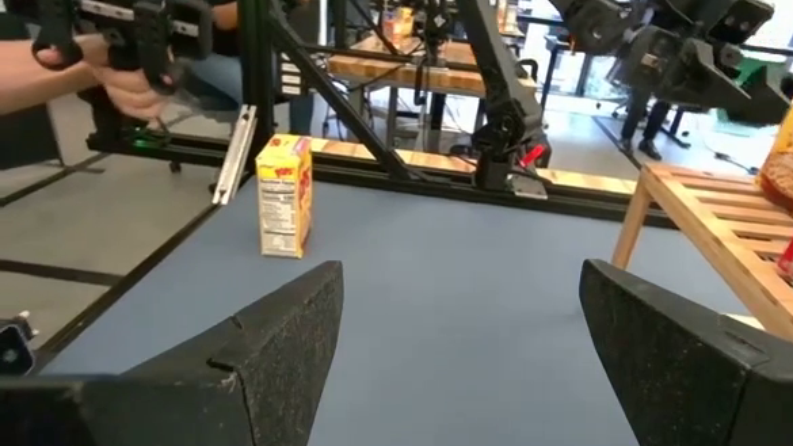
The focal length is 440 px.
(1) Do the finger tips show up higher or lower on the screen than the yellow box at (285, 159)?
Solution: The finger tips are lower in the image.
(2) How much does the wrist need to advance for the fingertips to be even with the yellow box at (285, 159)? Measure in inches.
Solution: The forward offset of the yellow box at (285, 159) from the gripper's fingertips along the gripper's pointing direction is 13.4 in.
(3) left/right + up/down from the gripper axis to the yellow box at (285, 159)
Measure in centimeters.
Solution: The sideways and vertical offset from the gripper's axis to the yellow box at (285, 159) is 16.1 cm to the left and 5.6 cm down.
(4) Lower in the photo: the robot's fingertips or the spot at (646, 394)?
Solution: The spot at (646, 394) is lower in the photo.
